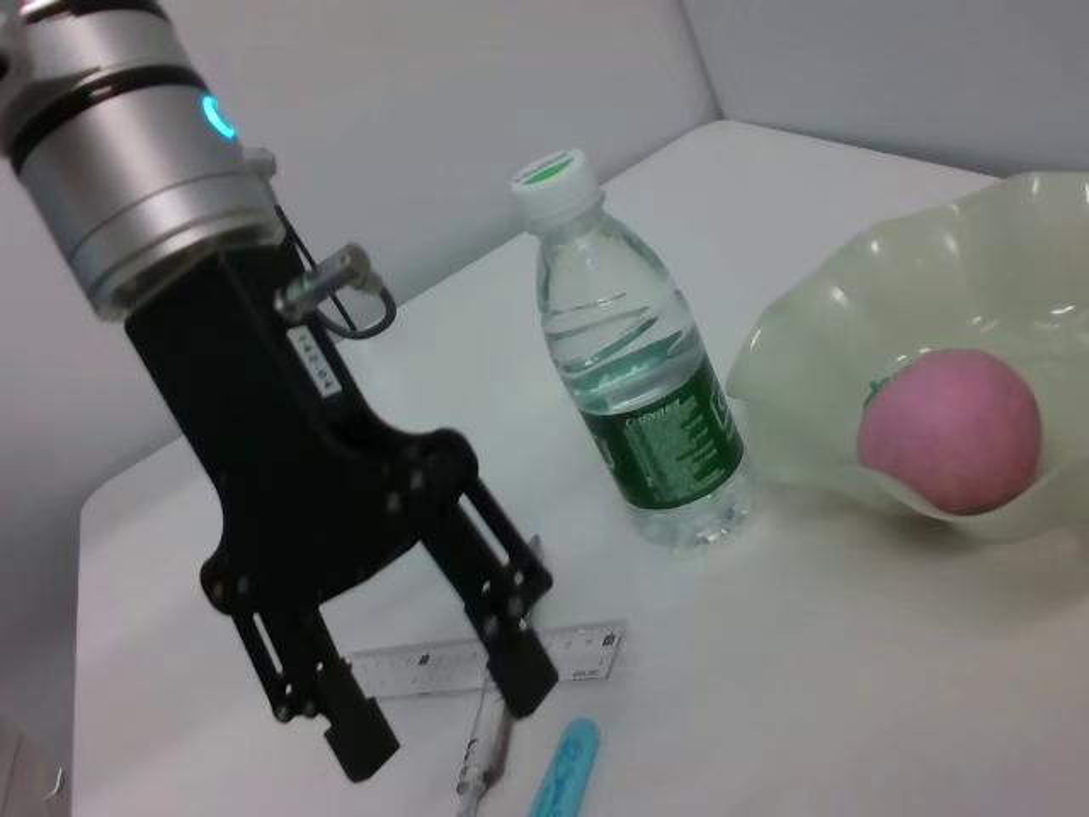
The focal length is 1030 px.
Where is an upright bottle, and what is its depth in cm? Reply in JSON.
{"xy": [637, 382], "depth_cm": 40.7}
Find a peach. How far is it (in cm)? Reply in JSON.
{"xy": [950, 431], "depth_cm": 37.3}
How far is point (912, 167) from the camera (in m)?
0.655
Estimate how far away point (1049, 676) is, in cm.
33.6
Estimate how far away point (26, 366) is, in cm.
76.2
